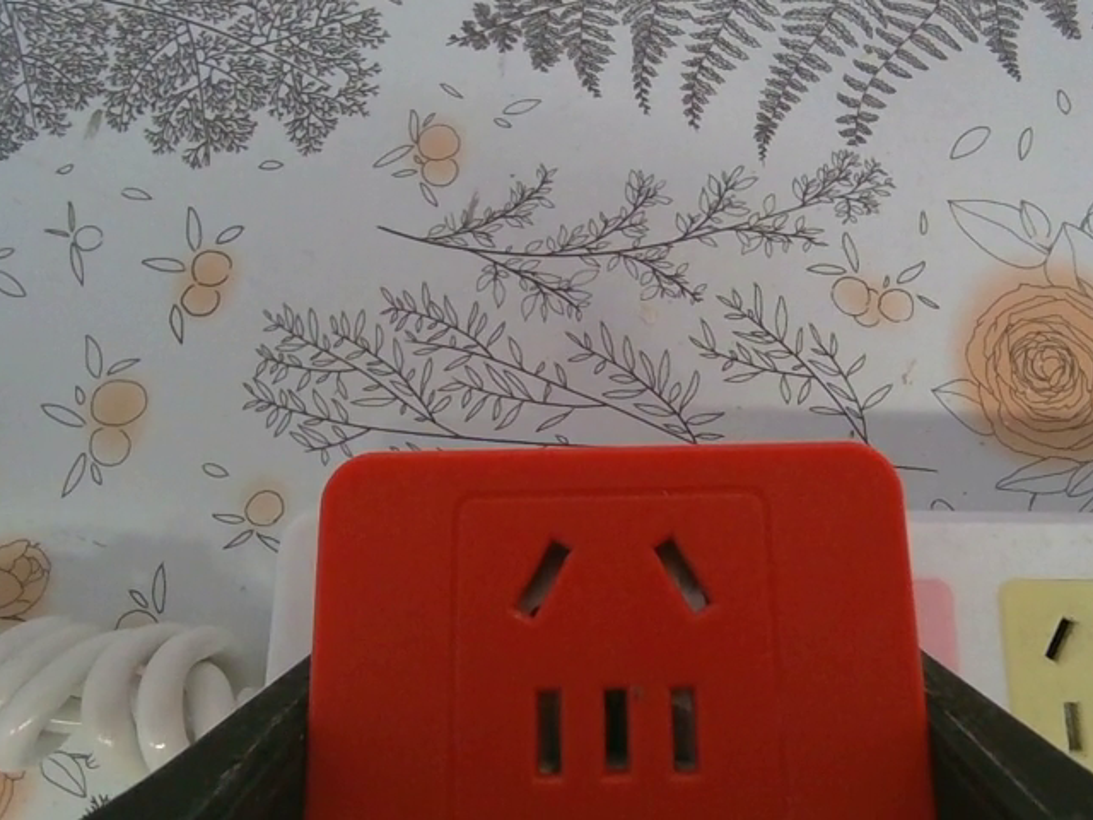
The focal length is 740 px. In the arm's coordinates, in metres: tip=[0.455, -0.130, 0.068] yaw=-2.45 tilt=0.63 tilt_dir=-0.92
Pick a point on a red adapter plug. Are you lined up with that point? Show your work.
Red adapter plug: at (617, 619)
Where the gripper would land if lowered vertically: (616, 675)
Offset right in the picture ≈ 0.000 m
Offset up in the picture ≈ 0.009 m
Picture right, in the arm's axes = (cos(yaw), sin(yaw)) = (cos(-2.45), sin(-2.45)) = (-0.770, -0.638)
Picture up, in the arm's axes = (-sin(yaw), cos(yaw)) = (0.638, -0.770)
Move = offset right · picture right + offset up · picture up = 0.000 · (-0.770, -0.638) + 0.009 · (0.638, -0.770) = (0.006, -0.007) m
Target = tip + move = (0.455, -0.130) + (0.006, -0.007) = (0.461, -0.137) m
Distance to move = √(0.006² + (-0.007)²) = 0.009 m
Lined up (within 0.02 m)? 0.009 < 0.02, so yes
